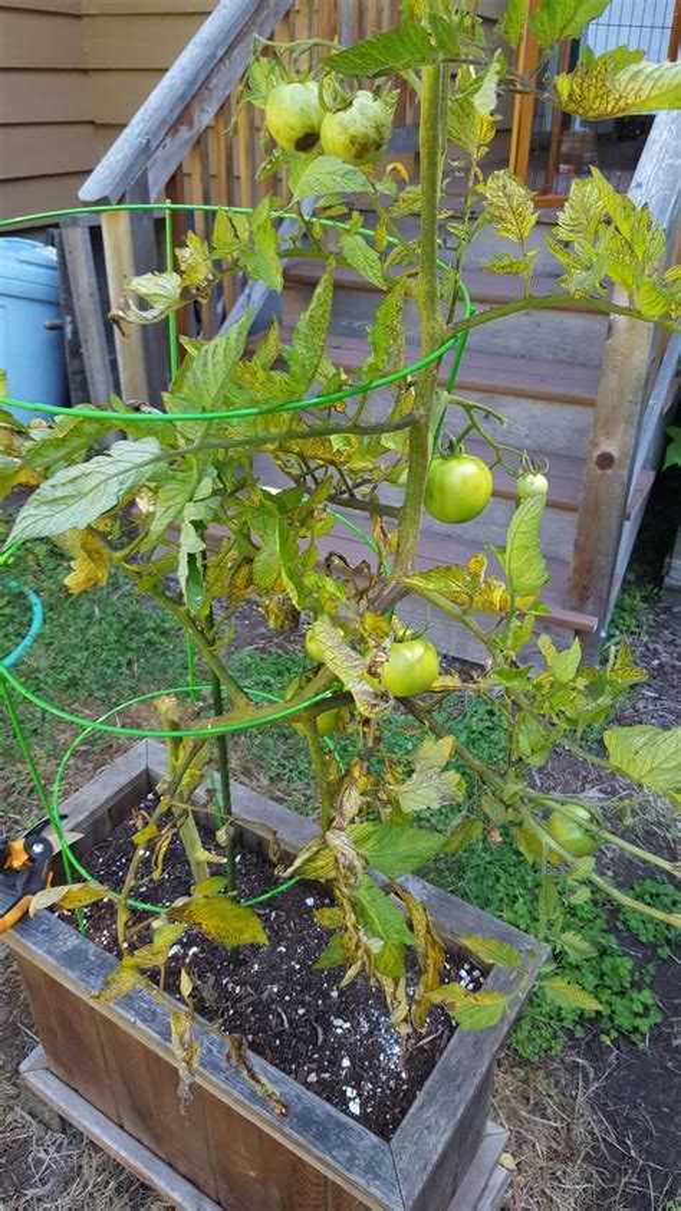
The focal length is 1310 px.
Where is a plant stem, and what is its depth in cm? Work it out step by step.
Pixel: (427, 321)
Endpoints: (384, 606), (436, 66)
Apparent size = sqrt((436 - 384)^2 + (606 - 66)^2) = 542 px
True size ≈ 47.5 cm
Depth = focal length * true size / apparent size = 1310 * 47.5 / 542 = 114.8 cm
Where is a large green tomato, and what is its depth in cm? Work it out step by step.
Pixel: (358, 130)
Endpoints: (326, 154), (384, 102)
Apparent size = sqrt((384 - 326)^2 + (154 - 102)^2) = 78 px
True size ≈ 5.8 cm
Depth = focal length * true size / apparent size = 1310 * 5.8 / 78 = 97.4 cm
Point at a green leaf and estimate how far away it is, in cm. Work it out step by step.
Pixel: (85, 491)
Endpoints: (7, 540), (158, 446)
Apparent size = sqrt((158 - 7)^2 + (540 - 446)^2) = 178 px
True size ≈ 13.6 cm
Depth = focal length * true size / apparent size = 1310 * 13.6 / 178 = 100.1 cm
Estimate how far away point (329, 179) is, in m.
1.04
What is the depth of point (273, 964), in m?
1.70
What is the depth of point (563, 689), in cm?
124.7
